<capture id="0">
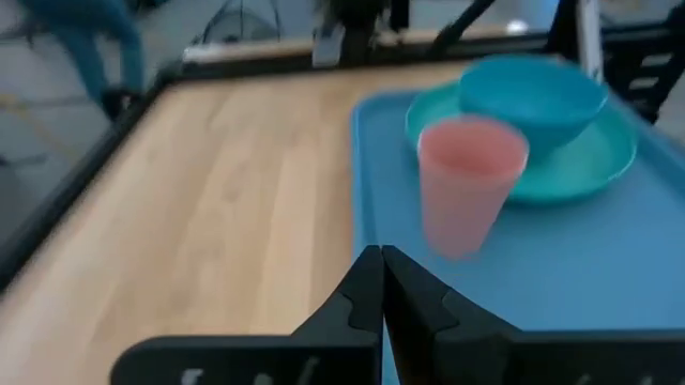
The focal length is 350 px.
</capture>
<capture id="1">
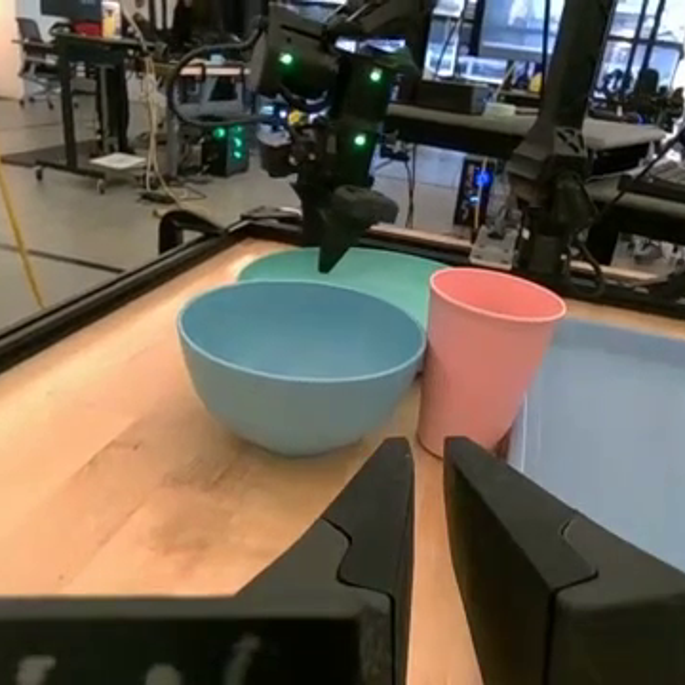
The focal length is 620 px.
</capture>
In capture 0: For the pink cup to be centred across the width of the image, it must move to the left.
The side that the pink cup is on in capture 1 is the right.
